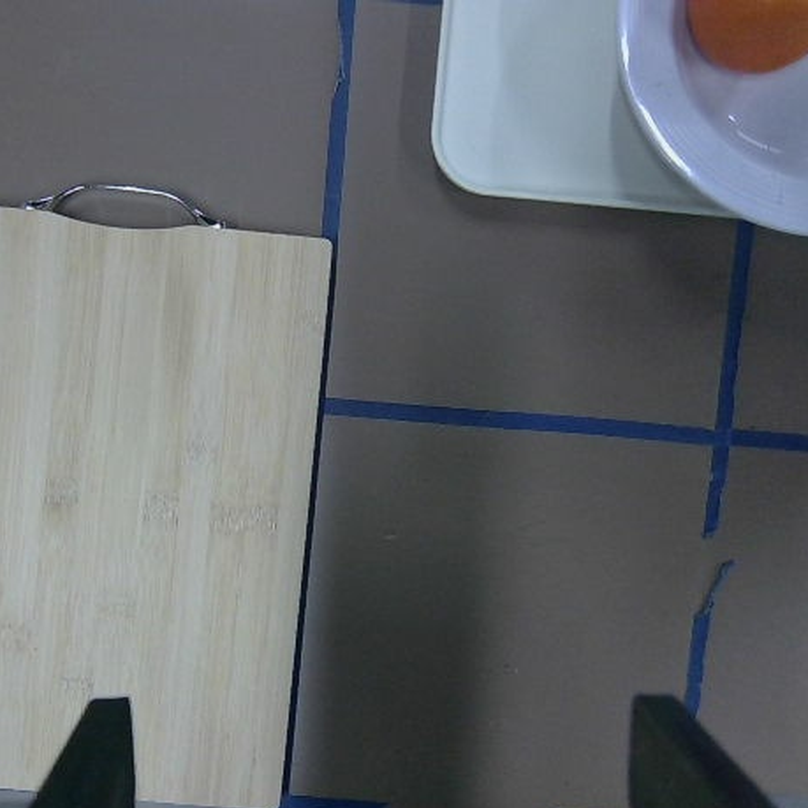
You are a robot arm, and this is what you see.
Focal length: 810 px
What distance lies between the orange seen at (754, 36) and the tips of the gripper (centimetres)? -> 39.9
